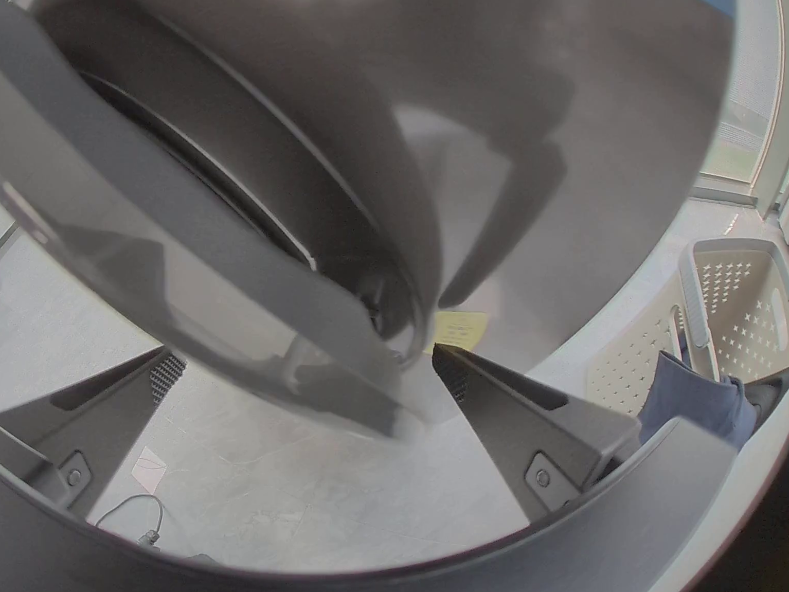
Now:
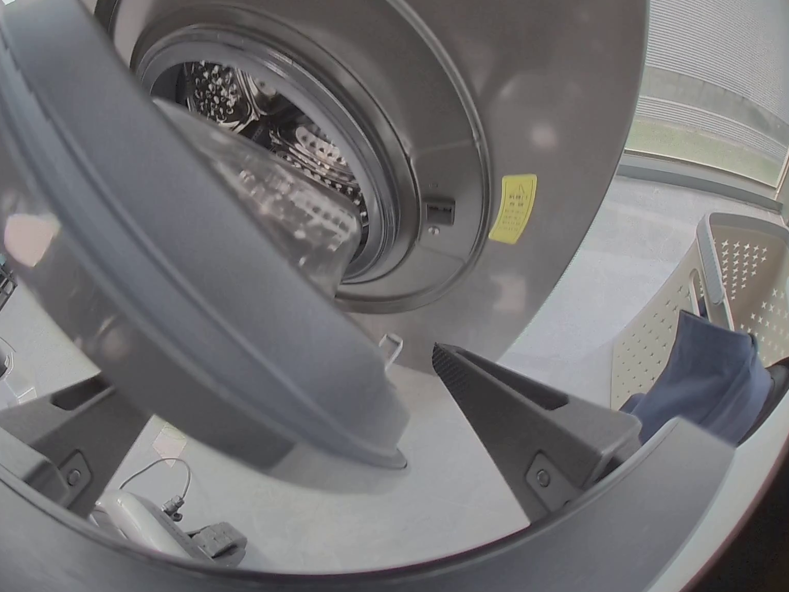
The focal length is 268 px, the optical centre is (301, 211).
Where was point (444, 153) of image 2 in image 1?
[352, 267]
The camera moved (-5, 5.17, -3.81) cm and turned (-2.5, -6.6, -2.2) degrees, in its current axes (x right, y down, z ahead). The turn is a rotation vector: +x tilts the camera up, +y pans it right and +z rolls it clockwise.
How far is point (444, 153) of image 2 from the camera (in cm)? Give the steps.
Same point in image 1: (352, 267)
Lens distortion: too large to triangulate
Depth: about 13.9 cm
